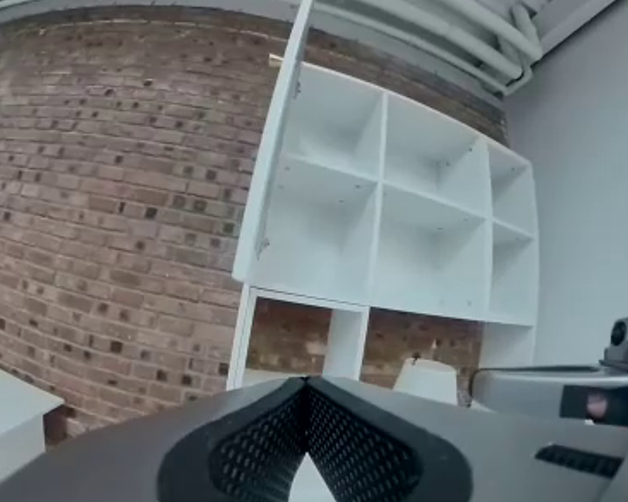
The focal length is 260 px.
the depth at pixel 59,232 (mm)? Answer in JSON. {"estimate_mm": 682}
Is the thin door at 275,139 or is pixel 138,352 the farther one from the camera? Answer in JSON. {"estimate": "pixel 138,352"}
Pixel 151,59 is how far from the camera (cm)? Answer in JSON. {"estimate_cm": 85.1}
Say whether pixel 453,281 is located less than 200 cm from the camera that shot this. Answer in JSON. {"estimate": true}
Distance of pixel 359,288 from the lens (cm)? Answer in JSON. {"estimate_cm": 66.2}
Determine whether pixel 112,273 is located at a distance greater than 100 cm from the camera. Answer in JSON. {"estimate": false}
